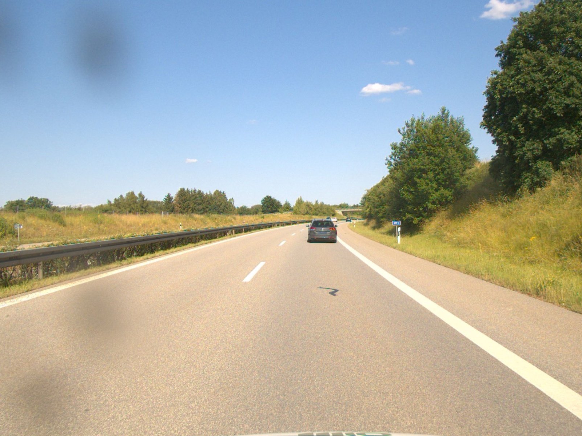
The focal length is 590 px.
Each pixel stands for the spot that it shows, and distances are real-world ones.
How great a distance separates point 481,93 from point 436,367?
1091 inches

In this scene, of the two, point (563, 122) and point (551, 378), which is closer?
point (551, 378)

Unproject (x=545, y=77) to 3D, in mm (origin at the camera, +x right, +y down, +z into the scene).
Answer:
(12498, -6565, 28311)

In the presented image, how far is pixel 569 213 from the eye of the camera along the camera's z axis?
21.4 metres

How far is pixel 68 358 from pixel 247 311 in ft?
11.6

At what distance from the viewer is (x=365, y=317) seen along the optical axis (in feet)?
29.3

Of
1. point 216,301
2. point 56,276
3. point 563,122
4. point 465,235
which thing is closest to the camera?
point 216,301

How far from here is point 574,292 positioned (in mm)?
10805

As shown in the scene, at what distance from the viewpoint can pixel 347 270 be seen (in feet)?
55.1

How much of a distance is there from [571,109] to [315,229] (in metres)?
14.8

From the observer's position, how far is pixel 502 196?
109ft

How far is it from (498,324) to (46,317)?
666cm

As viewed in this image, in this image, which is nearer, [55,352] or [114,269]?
[55,352]

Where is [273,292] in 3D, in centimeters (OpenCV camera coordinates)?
(-35, 142, 1177)

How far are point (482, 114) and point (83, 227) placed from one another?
4416cm

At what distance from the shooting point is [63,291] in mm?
11704

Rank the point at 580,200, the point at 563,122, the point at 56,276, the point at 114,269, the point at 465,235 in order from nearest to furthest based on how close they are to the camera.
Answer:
the point at 56,276
the point at 114,269
the point at 580,200
the point at 563,122
the point at 465,235

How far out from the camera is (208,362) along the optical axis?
6211mm

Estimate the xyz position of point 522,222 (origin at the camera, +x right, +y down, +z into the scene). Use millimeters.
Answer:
(10401, 205, 26001)

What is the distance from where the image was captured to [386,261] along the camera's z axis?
20.4m

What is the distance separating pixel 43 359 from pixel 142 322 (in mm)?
2192

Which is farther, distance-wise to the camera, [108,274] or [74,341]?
[108,274]

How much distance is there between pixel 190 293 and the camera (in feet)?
38.2
